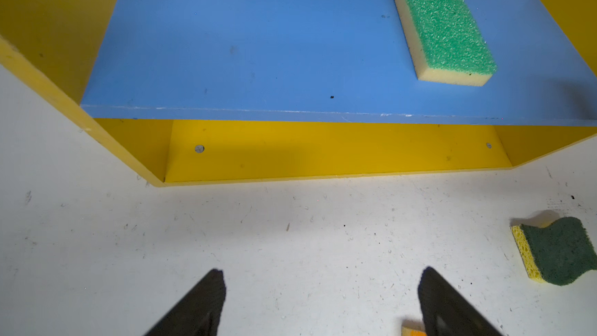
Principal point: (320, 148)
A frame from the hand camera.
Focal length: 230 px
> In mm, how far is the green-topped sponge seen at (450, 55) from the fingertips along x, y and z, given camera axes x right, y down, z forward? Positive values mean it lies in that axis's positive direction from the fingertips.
110, -121, 100
